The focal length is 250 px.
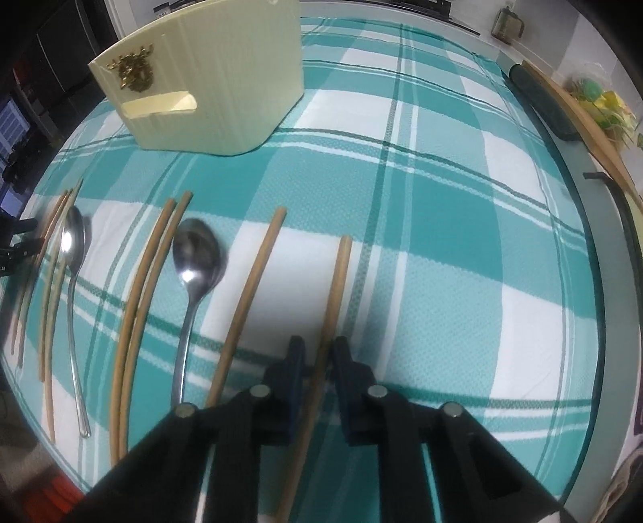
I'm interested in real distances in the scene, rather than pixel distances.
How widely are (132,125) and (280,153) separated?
0.151 meters

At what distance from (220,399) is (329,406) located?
0.059 metres

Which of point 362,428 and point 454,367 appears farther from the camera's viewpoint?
point 454,367

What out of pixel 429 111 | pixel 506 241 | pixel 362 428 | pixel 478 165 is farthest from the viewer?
pixel 429 111

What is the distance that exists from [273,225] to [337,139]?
0.092 meters

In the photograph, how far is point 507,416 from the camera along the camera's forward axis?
104mm

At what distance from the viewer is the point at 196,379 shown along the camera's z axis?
0.118 m

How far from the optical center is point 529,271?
5.32 inches

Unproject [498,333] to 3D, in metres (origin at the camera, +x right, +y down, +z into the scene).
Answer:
(0.115, 0.035, 0.122)

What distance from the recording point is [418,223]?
0.484 ft

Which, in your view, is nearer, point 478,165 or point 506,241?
point 506,241

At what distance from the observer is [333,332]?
0.417 feet

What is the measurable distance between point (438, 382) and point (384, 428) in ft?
0.241

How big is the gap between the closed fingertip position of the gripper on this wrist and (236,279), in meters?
0.060

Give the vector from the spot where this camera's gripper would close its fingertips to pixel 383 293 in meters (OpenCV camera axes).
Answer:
(0.036, -0.028, 0.004)

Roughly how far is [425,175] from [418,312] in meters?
0.105

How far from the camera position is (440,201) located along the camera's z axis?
15.3 centimetres

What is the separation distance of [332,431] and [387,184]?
0.157 metres

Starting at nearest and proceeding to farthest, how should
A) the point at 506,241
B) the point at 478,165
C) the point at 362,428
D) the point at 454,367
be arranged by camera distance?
the point at 362,428, the point at 454,367, the point at 506,241, the point at 478,165

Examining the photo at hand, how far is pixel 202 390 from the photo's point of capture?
116 millimetres

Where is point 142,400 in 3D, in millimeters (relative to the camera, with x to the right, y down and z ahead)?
(-110, 76, 112)

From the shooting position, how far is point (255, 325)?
129mm

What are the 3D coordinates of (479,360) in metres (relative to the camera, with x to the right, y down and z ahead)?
(0.097, 0.049, 0.118)

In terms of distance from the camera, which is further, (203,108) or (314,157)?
(314,157)

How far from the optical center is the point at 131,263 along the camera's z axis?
14.1 cm

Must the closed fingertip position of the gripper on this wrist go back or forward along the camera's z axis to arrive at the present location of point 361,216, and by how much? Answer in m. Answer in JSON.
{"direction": "forward", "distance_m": 0.020}

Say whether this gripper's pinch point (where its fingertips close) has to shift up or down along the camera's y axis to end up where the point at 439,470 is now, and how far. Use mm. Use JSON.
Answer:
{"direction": "down", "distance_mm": 19}
